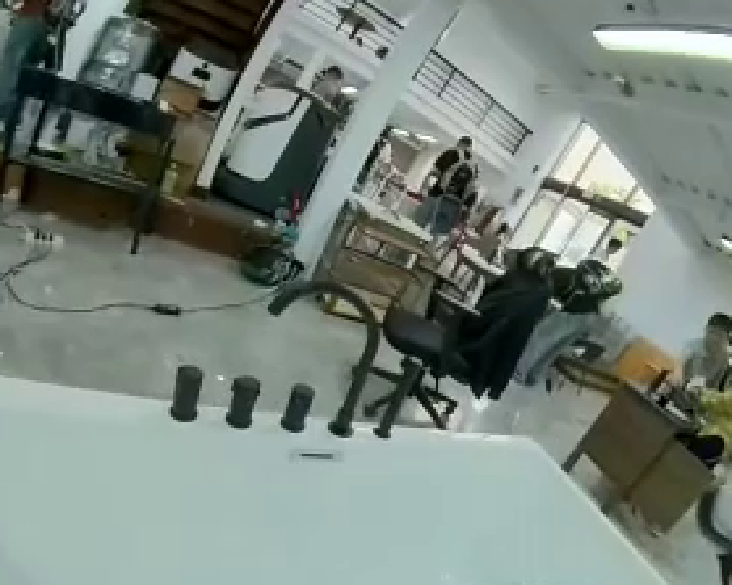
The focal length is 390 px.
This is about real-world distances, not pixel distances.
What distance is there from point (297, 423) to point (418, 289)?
2.45 m

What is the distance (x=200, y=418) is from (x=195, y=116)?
2818mm

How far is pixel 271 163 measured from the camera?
3.03 m

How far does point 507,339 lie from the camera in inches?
66.22

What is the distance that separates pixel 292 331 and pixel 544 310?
4.505 ft

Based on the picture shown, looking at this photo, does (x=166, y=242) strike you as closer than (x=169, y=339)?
No

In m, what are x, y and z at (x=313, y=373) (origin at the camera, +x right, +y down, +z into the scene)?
(-0.268, 0.392, 2.019)

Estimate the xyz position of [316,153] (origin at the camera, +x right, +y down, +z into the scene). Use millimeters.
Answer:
(-380, -1004, 3076)

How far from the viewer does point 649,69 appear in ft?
7.73

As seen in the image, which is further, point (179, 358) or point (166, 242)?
point (166, 242)

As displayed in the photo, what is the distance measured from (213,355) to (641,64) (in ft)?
10.59

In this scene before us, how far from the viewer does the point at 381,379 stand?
2.18 metres

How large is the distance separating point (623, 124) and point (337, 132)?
96.64 inches

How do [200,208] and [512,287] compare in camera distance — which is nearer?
[512,287]

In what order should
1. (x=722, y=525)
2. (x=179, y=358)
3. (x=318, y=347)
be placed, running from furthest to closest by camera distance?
(x=318, y=347), (x=179, y=358), (x=722, y=525)

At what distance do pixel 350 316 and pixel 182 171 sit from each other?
1.43 m

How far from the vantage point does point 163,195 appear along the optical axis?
8.490ft

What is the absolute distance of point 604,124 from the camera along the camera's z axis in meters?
3.14

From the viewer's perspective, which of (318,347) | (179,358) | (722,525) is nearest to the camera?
(722,525)

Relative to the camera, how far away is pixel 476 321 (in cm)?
180.9

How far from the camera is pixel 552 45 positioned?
2803mm

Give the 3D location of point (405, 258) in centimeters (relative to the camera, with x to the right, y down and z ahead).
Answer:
(27.4, -24.8, 295.8)

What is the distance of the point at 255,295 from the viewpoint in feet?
8.33
